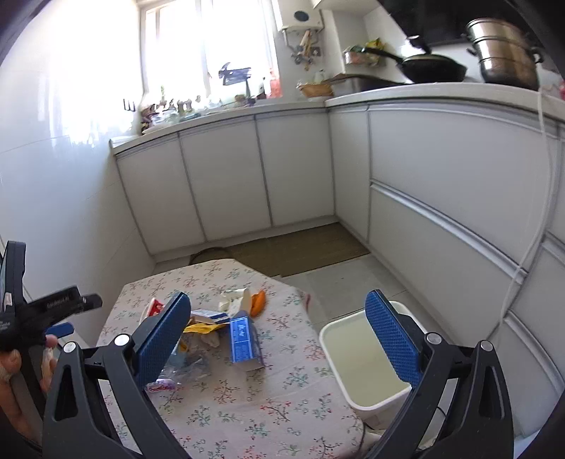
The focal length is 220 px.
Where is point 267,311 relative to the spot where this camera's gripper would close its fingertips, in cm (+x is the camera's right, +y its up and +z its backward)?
(-2.6, -15.6, -38.5)

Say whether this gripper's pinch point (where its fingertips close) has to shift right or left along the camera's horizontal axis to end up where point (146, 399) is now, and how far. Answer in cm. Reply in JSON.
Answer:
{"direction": "left", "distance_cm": 4.0}

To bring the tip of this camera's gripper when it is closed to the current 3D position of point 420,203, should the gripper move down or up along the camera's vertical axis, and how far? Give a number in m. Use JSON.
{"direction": "up", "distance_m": 0.132}

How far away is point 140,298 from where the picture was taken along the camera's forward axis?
1.941 feet

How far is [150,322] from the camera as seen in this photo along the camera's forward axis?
7.8 centimetres

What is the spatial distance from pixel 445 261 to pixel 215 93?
1.764 m

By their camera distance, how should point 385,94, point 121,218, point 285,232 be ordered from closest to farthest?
1. point 385,94
2. point 121,218
3. point 285,232

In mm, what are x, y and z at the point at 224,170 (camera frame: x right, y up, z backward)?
(-284, 335, -1088)

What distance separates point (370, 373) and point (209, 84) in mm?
1959

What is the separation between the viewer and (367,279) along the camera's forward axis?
0.912 metres

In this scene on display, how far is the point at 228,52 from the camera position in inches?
49.60

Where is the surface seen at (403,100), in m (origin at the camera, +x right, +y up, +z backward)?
(0.394, 0.419, -0.508)

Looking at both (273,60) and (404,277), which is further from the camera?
(273,60)

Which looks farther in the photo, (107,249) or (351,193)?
(351,193)

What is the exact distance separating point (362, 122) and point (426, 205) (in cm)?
44.9

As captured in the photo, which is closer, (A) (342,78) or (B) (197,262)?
(A) (342,78)

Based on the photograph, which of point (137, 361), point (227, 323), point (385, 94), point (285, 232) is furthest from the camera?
point (285, 232)

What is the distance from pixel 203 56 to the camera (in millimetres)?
1222

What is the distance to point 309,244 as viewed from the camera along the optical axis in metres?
1.234

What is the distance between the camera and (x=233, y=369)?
1.245 ft

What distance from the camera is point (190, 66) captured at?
1.255 m

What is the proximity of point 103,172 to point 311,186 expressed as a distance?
3.754ft

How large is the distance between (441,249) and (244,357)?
613 millimetres

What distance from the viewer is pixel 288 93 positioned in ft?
4.682

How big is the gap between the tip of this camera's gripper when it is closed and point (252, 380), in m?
0.340

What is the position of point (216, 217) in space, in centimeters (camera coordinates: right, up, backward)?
(-34.6, 9.1, -120.1)

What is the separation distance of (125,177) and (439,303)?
5.088 ft
